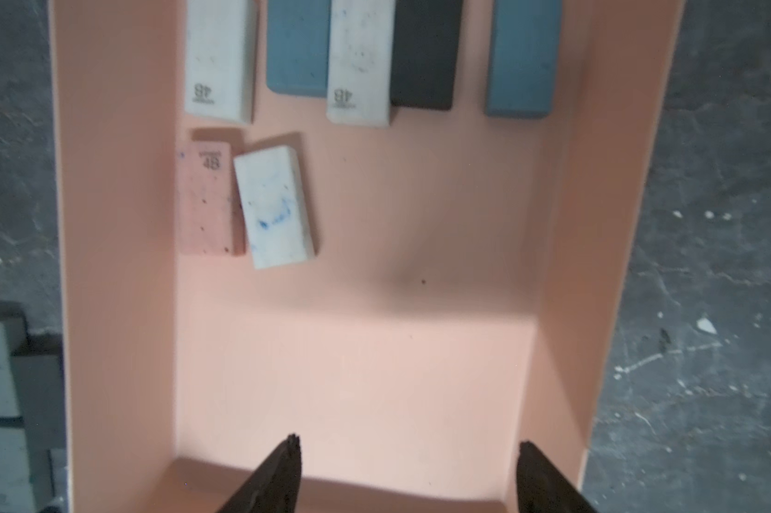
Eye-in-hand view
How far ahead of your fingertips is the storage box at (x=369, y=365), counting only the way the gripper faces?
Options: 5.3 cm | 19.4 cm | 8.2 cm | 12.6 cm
5.3 cm
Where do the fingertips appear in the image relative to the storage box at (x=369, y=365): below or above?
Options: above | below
below
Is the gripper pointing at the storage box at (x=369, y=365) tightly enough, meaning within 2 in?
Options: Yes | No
Yes
